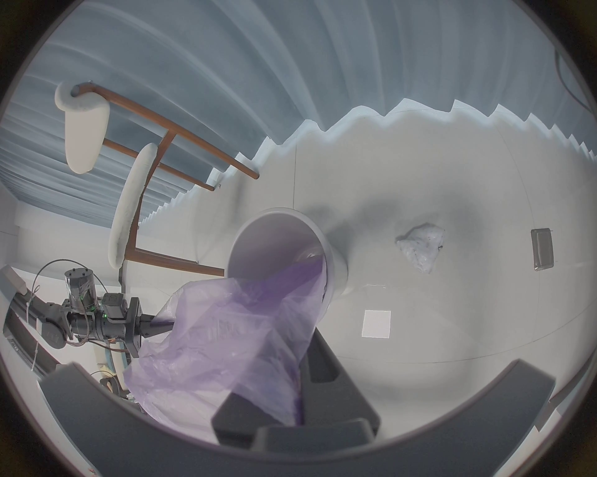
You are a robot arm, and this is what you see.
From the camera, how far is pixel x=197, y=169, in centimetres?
I'd say 74.2 centimetres.
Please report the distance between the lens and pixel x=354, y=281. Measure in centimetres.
41.7 centimetres or so.
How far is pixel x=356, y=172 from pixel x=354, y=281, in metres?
About 0.326 metres apart.
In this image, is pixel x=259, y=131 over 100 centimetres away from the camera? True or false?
False.
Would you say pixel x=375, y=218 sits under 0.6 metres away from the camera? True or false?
True.
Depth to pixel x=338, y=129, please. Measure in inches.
Roughly 20.3 inches from the viewpoint.
